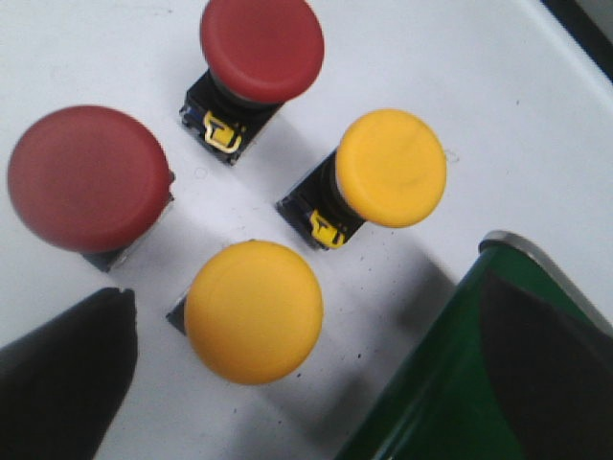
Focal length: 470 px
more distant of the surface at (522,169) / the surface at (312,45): surface at (522,169)
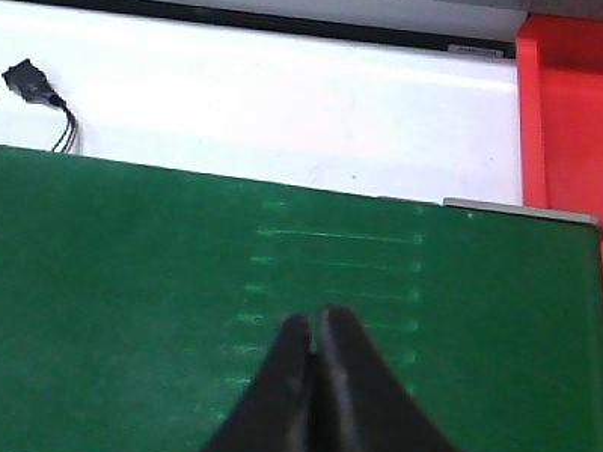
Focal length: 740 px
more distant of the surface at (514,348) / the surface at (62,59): surface at (62,59)
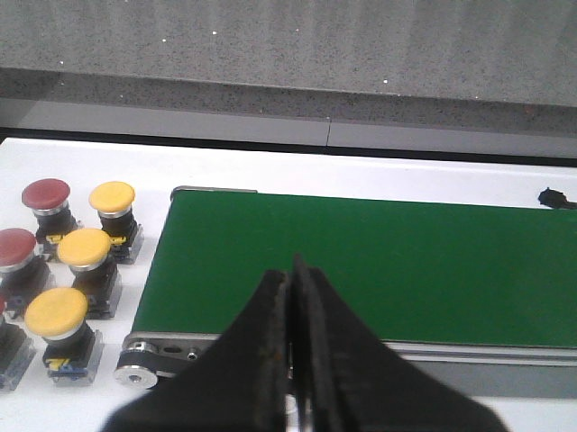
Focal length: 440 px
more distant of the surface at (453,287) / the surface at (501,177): surface at (501,177)
